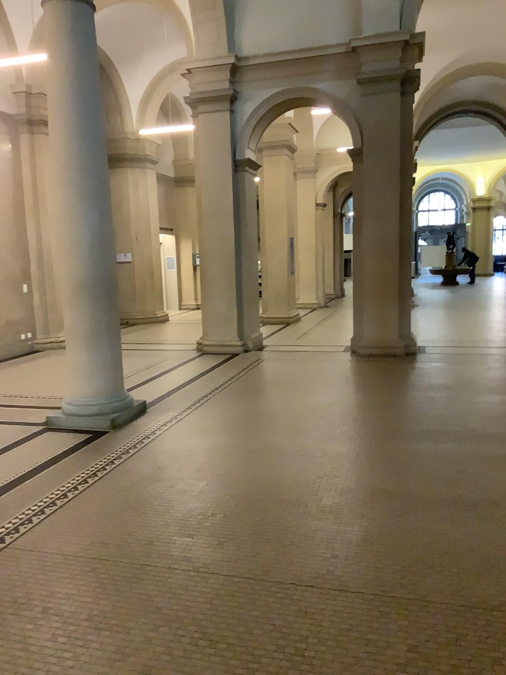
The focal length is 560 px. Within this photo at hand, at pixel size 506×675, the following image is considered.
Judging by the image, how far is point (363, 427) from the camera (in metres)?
4.93

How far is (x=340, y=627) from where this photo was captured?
2.35 meters

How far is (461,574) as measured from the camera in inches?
106

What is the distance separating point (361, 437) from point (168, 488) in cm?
172

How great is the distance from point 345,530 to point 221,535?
0.70 m

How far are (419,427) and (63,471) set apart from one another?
2941 mm

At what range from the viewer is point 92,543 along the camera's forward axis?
3.11m

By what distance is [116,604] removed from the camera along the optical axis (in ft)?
8.38

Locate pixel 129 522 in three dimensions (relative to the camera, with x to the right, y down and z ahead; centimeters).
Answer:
(-74, 115, 335)

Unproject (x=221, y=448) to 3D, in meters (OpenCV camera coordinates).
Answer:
(-0.25, 0.97, 4.58)

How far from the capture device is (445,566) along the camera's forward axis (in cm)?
276

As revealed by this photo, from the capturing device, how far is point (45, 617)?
2.48 metres

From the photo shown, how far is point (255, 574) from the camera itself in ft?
9.04

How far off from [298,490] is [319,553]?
81 centimetres

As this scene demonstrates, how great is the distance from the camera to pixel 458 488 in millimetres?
3674

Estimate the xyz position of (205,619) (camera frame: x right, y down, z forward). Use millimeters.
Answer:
(-201, 1255, 2428)
